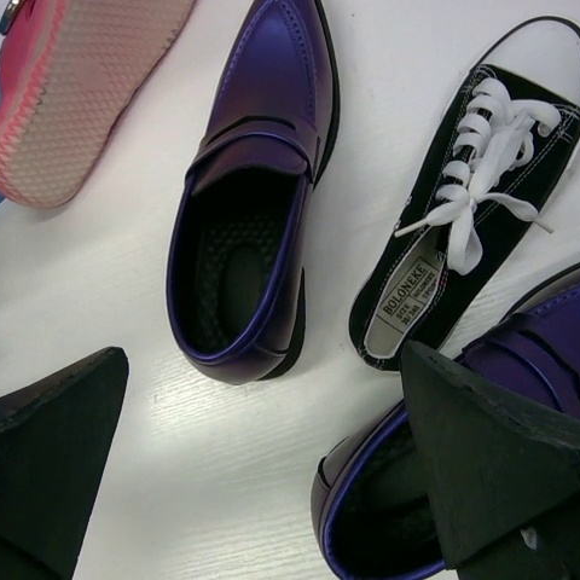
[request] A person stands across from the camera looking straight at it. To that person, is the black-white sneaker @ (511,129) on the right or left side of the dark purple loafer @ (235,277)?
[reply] left
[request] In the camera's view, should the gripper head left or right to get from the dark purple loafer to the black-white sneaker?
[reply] right
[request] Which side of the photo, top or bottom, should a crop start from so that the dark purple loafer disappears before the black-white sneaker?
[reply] bottom
